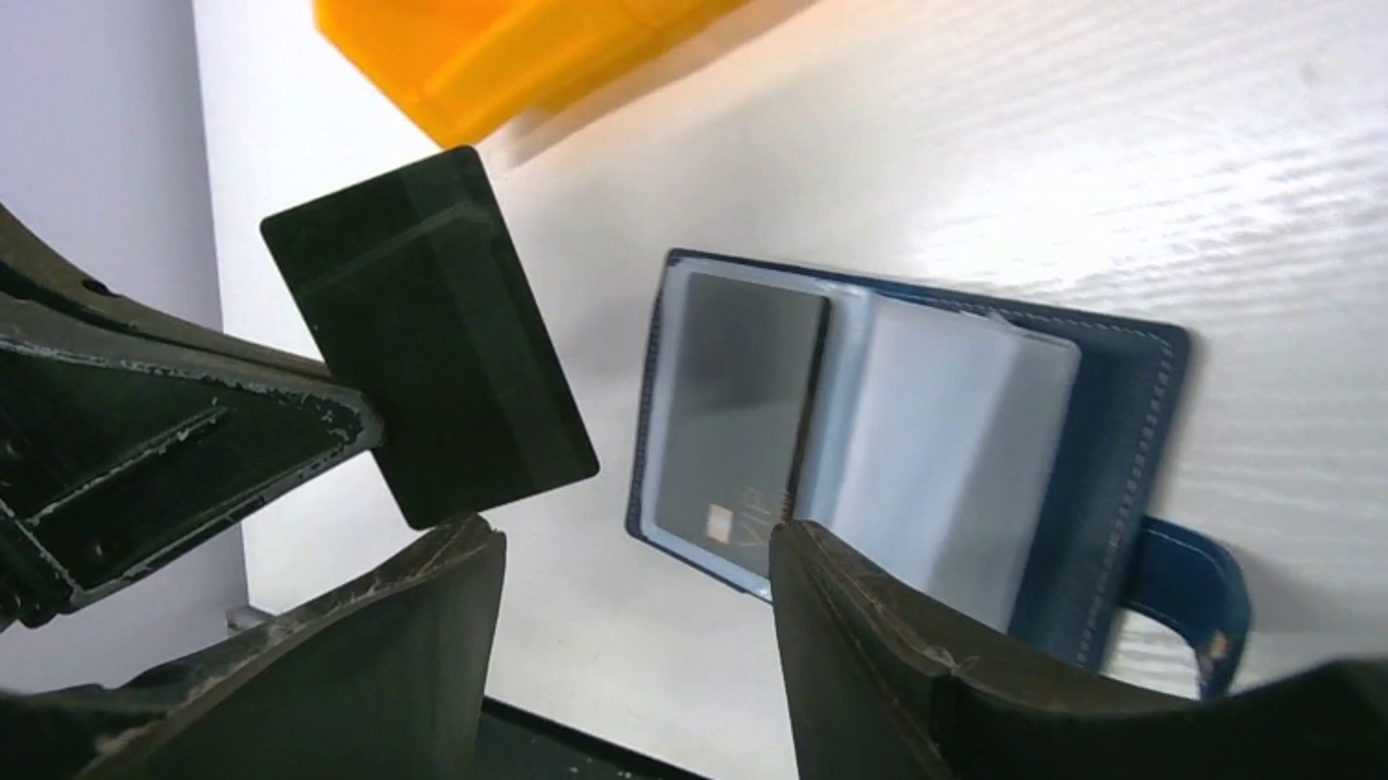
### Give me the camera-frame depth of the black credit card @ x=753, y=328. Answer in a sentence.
The black credit card @ x=753, y=328 has a depth from the camera of 24.2 cm.

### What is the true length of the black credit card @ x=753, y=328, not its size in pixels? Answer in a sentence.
Measured end to end, the black credit card @ x=753, y=328 is approximately 8.6 cm.

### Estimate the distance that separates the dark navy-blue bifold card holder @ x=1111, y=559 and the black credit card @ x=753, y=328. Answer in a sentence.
The vector from the dark navy-blue bifold card holder @ x=1111, y=559 to the black credit card @ x=753, y=328 has a length of 11.4 cm.

